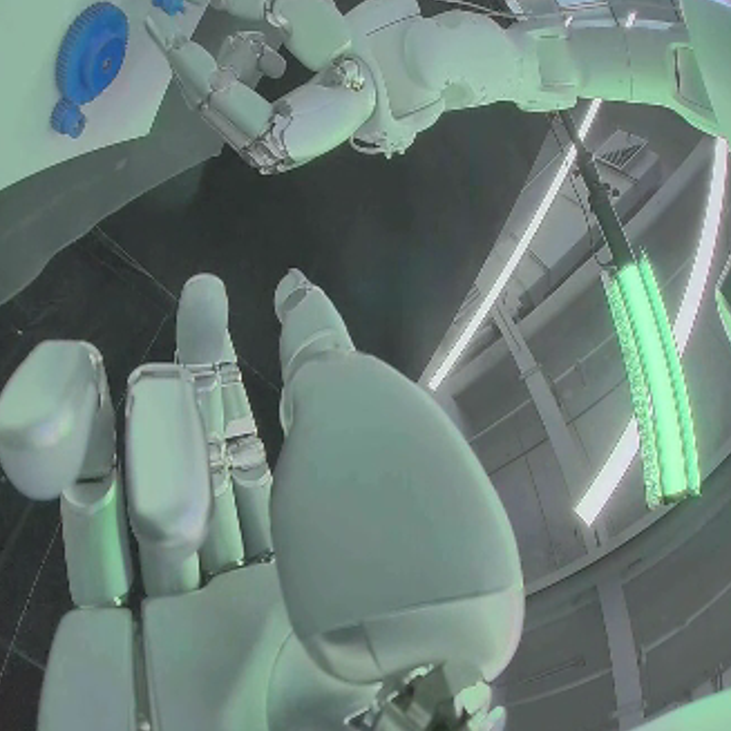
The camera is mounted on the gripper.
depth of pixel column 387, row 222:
97.3 centimeters
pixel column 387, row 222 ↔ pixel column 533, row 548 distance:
206.4 centimeters
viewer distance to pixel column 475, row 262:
115.0 centimeters
